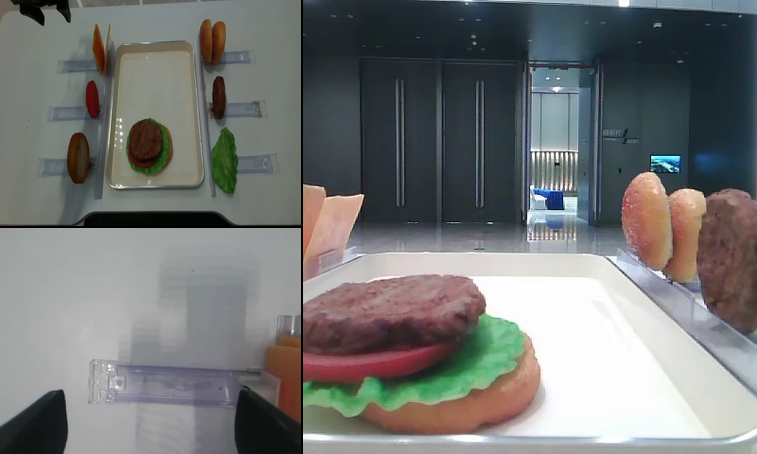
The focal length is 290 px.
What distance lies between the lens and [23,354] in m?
0.263

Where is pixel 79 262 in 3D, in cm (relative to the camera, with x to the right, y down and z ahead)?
(-6.2, -6.9, 25.5)

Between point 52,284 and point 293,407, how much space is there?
215 mm

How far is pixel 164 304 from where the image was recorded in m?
0.257

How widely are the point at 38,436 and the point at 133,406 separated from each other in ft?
0.582

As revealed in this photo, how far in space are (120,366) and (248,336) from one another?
11.7 centimetres

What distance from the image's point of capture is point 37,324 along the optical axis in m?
0.261

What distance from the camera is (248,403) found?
0.342ft

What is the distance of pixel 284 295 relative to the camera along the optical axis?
254 millimetres

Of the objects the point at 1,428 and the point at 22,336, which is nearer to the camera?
the point at 1,428

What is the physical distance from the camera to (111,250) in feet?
0.831

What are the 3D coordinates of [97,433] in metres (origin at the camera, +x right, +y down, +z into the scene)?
(-0.048, 0.084, 0.269)

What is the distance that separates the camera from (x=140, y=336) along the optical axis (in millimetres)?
260

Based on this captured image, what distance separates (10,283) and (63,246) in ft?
0.188

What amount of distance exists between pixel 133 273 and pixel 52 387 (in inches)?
4.98

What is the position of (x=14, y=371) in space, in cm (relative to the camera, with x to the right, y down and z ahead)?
(-12.4, 2.8, 26.5)

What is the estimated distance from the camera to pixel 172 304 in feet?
0.843

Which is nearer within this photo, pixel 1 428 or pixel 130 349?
pixel 1 428

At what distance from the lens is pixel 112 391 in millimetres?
266

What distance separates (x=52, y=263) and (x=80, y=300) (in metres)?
0.040
